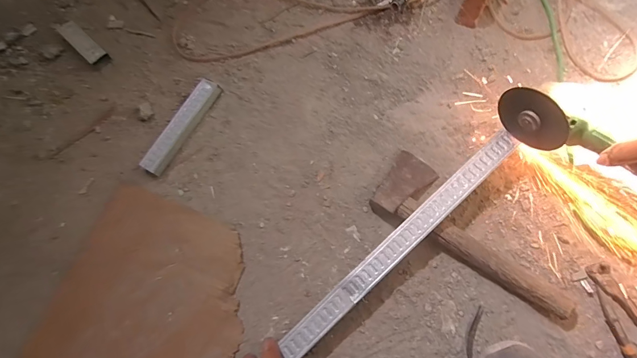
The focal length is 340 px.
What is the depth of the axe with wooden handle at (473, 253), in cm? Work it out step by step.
Edges: (374, 192), (575, 309)
Actual size ≈ 34.8 cm
Size in the image = √((575 - 374)² + (309 - 192)²) = 233 px
Distance from the camera = focal length × actual size / size in the image = 340 × 34.8 / 233 = 50.8 cm
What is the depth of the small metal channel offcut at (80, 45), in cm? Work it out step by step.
Edges: (63, 23), (99, 59)
Actual size ≈ 9.5 cm
Size in the image = √((99 - 63)² + (59 - 23)²) = 51 px
Distance from the camera = focal length × actual size / size in the image = 340 × 9.5 / 51 = 63.3 cm
